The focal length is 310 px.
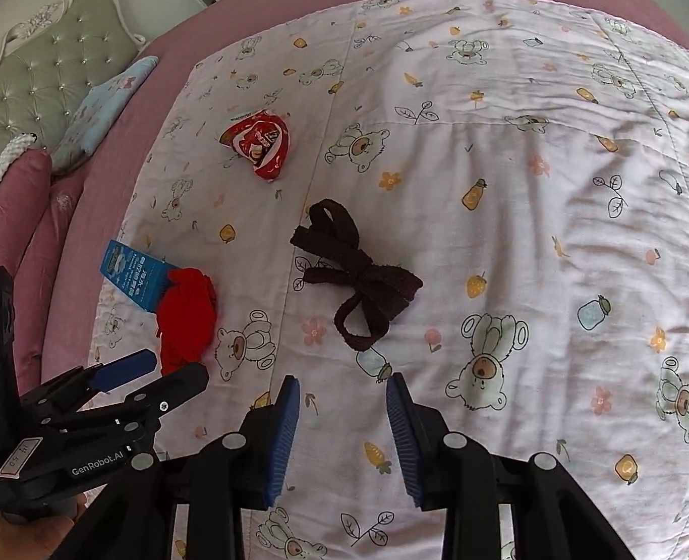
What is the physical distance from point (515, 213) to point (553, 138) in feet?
0.28

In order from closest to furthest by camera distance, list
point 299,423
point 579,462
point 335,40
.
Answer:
point 579,462, point 299,423, point 335,40

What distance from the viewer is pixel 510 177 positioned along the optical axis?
0.613 feet

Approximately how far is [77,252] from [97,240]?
0.12 metres

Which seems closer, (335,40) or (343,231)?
(343,231)

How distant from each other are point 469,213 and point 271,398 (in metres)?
0.19

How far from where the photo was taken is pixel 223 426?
21.0 cm

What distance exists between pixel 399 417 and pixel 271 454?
0.151 feet

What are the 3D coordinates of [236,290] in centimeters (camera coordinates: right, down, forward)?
(-9.0, 0.8, 24.6)

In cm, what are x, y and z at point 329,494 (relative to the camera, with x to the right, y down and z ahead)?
(-1.0, 14.0, 16.7)

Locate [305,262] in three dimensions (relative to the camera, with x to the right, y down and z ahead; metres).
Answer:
(-0.029, -0.013, 0.231)

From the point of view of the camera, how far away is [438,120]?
0.23 meters

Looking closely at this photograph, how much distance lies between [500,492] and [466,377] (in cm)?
10.8

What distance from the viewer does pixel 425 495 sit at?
6.1cm

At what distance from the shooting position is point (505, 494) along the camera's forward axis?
0.06 meters

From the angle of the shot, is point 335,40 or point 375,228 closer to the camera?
point 375,228

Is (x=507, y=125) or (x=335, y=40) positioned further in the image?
(x=335, y=40)

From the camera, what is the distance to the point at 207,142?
343 millimetres

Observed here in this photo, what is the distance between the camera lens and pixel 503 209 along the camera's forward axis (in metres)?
0.18

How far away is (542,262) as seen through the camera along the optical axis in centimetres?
16.3

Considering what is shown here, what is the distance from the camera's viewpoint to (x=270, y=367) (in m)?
0.21

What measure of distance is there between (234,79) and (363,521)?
54.6 centimetres

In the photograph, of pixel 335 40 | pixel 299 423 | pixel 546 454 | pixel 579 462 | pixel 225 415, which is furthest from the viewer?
pixel 335 40
